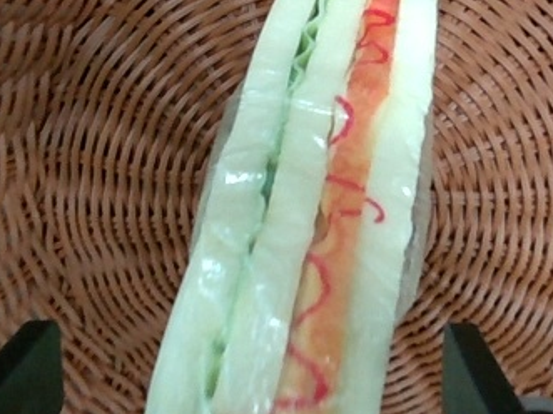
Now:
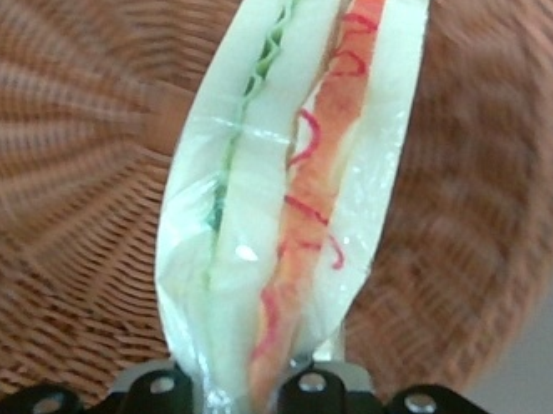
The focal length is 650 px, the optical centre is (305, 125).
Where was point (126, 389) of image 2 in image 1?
on the gripper
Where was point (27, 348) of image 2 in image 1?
hidden
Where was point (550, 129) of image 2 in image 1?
out of view
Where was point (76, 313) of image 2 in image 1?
[98, 355]
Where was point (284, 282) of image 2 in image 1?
moved
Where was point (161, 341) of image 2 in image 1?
out of view
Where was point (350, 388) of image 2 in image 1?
on the gripper
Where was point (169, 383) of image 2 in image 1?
on the gripper
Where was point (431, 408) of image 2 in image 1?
on the gripper
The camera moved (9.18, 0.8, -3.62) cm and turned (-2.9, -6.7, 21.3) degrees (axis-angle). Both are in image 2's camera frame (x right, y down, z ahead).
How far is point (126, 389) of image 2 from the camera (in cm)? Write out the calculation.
Same point in image 1: it moves with the camera, so can't triangulate
Depth by eye ≈ 12.0 cm
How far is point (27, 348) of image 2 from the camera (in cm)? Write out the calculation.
Same point in image 1: hidden, so can't triangulate
Depth by eye ≈ 28.5 cm
